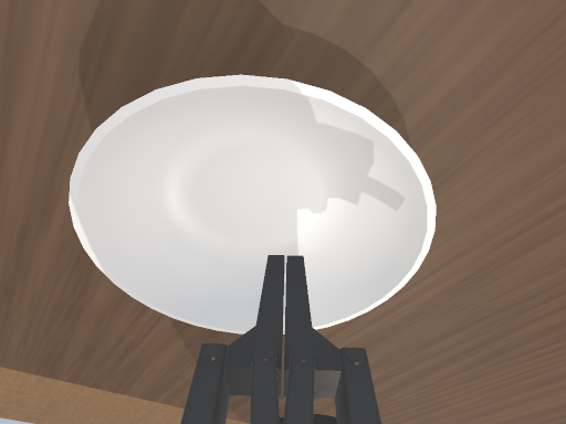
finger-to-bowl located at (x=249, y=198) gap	0.042 m
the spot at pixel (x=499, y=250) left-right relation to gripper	right
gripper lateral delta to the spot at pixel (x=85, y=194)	0.073 m to the left
